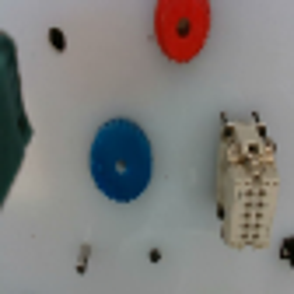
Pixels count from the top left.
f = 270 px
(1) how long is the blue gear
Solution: From one end to the other, the blue gear is roughly 9.2 cm.
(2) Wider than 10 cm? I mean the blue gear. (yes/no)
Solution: no
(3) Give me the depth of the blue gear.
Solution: In this image, the depth of the blue gear is roughly 30.1 cm.
